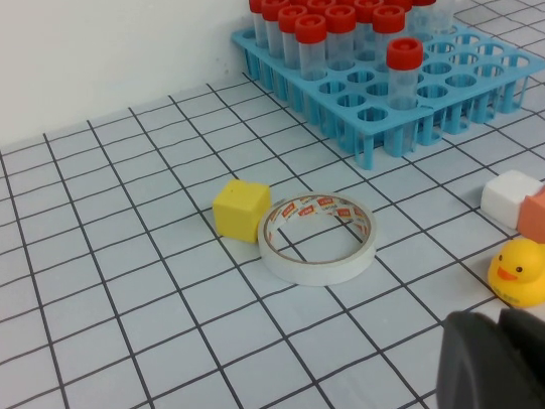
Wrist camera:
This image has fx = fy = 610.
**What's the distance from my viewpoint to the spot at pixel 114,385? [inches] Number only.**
15.4

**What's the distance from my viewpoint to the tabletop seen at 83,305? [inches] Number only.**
17.7

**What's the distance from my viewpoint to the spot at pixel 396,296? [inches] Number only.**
17.2

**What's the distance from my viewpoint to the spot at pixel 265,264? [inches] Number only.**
18.5

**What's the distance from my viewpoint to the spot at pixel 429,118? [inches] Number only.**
22.3

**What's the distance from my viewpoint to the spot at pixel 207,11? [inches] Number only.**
26.9

